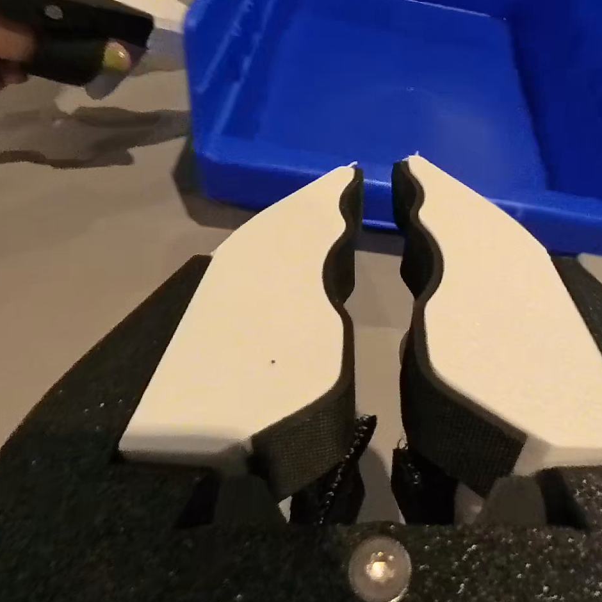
> Quick one: depth of the surface at (250, 15)?
25.3 centimetres
> In this photo, does the surface at (238, 59) lie less than 30 centimetres from the point the shot was taken from?
Yes
> What depth does the camera see the surface at (577, 213) at?
20.8 centimetres
